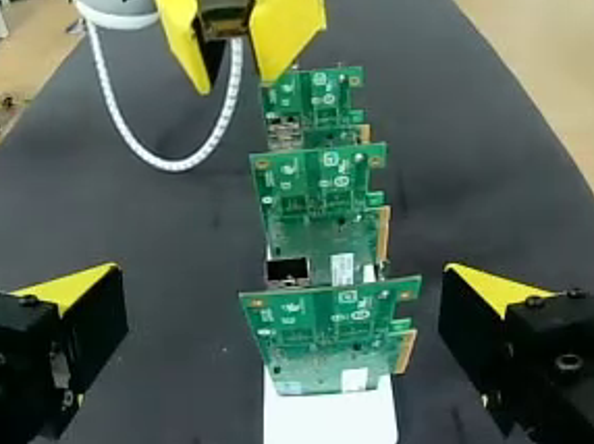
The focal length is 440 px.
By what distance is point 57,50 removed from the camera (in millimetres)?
2510

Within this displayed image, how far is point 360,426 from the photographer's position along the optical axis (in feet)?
0.81

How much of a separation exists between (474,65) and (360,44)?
0.16 m

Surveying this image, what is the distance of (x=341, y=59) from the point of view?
54.9 centimetres

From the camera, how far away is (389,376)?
0.27 meters

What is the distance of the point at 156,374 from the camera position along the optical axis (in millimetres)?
286

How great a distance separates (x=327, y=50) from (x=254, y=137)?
0.20m

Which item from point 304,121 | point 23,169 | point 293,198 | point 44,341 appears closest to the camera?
point 44,341

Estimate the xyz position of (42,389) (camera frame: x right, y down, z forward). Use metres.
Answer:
(-0.045, 0.034, 0.067)

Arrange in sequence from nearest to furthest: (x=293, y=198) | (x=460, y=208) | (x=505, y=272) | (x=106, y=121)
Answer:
(x=293, y=198)
(x=505, y=272)
(x=460, y=208)
(x=106, y=121)

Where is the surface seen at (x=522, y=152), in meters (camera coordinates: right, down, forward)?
(0.225, -0.060, 0.394)

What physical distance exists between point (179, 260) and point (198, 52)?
26.4 cm

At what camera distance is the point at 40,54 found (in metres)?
2.53

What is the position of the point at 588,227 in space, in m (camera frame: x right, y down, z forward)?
(0.250, 0.019, 0.322)

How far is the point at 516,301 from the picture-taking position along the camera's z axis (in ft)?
0.28

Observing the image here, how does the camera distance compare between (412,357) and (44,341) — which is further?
(412,357)

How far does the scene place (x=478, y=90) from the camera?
0.47m

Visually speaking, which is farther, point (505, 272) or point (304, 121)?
point (505, 272)

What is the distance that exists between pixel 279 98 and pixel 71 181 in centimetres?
28.8

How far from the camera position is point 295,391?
9.22 inches

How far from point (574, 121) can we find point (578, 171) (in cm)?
145.1

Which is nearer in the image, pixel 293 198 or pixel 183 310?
pixel 293 198

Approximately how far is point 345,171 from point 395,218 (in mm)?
162
